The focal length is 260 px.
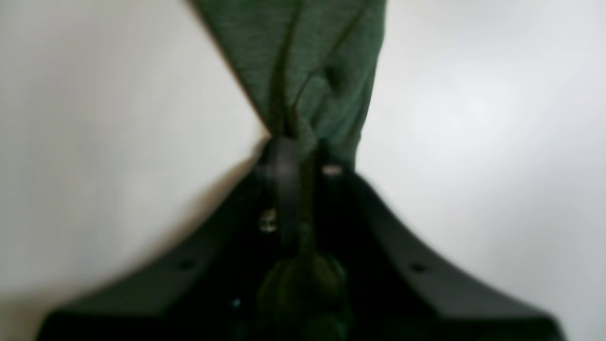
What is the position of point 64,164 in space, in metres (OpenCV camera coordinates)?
(-0.117, -0.003, 0.126)

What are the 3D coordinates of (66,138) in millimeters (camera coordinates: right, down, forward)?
(-116, -16, 126)

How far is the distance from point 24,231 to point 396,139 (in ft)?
0.621

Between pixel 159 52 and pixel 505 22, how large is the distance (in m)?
0.188

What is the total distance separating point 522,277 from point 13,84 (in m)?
0.281

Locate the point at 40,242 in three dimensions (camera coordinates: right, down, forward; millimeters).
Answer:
(-127, 35, 123)

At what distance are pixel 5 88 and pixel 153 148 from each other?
3.09 inches

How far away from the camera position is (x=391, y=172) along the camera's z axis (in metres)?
0.136

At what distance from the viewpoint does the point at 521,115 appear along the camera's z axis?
142 mm

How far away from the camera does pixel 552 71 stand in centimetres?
14.3

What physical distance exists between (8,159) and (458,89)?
233 mm

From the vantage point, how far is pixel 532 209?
141 millimetres

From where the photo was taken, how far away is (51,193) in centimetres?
12.4

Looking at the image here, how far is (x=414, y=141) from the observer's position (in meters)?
0.138

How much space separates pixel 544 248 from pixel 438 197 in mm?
66

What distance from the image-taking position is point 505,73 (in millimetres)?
143

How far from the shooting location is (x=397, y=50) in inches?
5.44

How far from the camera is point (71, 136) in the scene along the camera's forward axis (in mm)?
126
